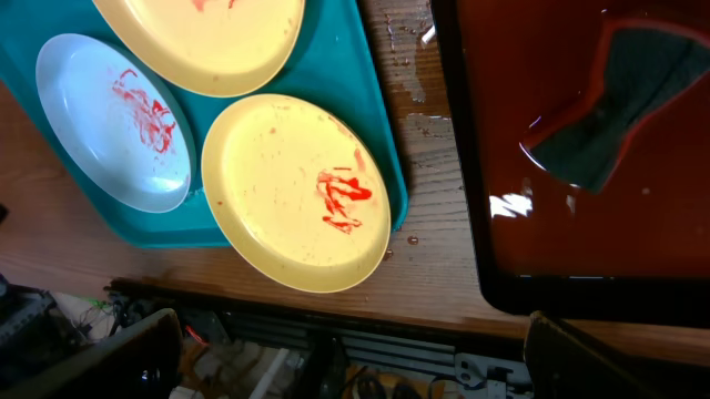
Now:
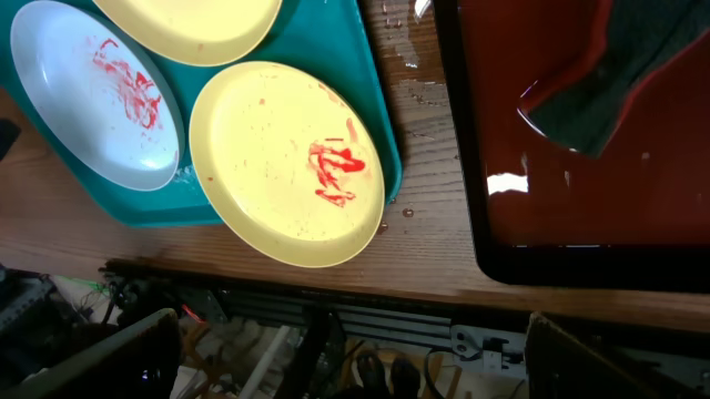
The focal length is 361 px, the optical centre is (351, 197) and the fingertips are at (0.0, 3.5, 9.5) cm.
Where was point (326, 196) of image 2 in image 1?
[333, 223]
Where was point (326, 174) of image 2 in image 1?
[334, 202]
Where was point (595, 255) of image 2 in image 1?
[599, 286]
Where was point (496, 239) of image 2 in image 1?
[499, 267]
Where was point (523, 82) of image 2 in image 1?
[525, 119]
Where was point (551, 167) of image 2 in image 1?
[554, 200]
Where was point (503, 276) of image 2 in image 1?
[506, 305]
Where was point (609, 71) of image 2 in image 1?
[607, 112]
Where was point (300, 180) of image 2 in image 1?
[307, 206]
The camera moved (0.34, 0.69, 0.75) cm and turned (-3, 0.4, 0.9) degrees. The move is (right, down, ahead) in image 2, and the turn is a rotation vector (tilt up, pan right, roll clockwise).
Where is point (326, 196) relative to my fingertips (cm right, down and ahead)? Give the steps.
Same point in image 1: (333, 223)
Lens distortion: small
With the camera's turn undone = (333, 223) rotated by (3, -0.4, -0.9) degrees = (331, 204)
Disparity in y = 204 − 196 = 8 px, too small to triangulate
Estimated depth ≈ 31.7 cm
Right of the camera = (x − centre x) × depth ÷ focal length = (326 − 351) × 31.7 ÷ 361 = -2.2 cm
Down from the camera = (y − centre y) × depth ÷ focal length = (196 − 197) × 31.7 ÷ 361 = -0.1 cm
From the fingertips = (right, down, depth) − fingertips = (-2.2, -0.1, 31.7) − (0.0, 3.5, 9.5) = (-2.2, -3.6, 22.2) cm
Between the fingers? no
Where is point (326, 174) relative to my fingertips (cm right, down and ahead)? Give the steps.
Same point in image 1: (334, 202)
Lens distortion: small
With the camera's turn undone = (334, 202) rotated by (3, -0.4, -0.9) degrees = (331, 183)
Disparity in y = 183 − 174 = 9 px, too small to triangulate
Estimated depth ≈ 30.4 cm
Right of the camera = (x − centre x) × depth ÷ focal length = (326 − 351) × 30.4 ÷ 361 = -2.1 cm
Down from the camera = (y − centre y) × depth ÷ focal length = (174 − 197) × 30.4 ÷ 361 = -1.9 cm
From the fingertips = (right, down, depth) − fingertips = (-2.1, -1.9, 30.4) − (0.0, 3.5, 9.5) = (-2.1, -5.4, 20.9) cm
Between the fingers? no
